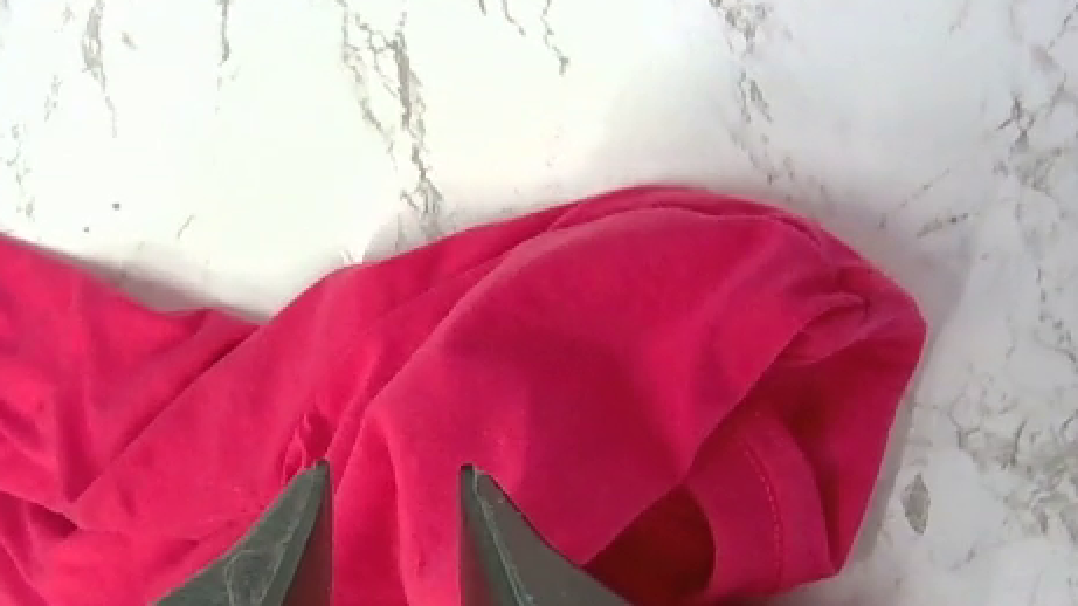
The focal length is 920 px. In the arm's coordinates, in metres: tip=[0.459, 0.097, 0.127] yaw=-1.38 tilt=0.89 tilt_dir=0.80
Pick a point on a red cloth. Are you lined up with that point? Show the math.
Red cloth: at (672, 363)
Going straight down, the gripper lands at: (587, 407)
Gap right in the image ≈ 0.016 m
Gap up in the image ≈ 0.009 m
Image right, in the arm's axes = (cos(yaw), sin(yaw)) = (cos(-1.38), sin(-1.38)) = (0.190, -0.982)
Image up, in the arm's axes = (-sin(yaw), cos(yaw)) = (0.982, 0.190)
Move = gap right × image right + gap up × image up = 0.016 × (0.190, -0.982) + 0.009 × (0.982, 0.190) = (0.012, -0.014) m
Goal = tip + move = (0.459, 0.097) + (0.012, -0.014) = (0.471, 0.083) m
Distance to move = √(0.012² + (-0.014)²) = 0.018 m
Lined up (within 0.02 m)? 0.018 < 0.02, so yes
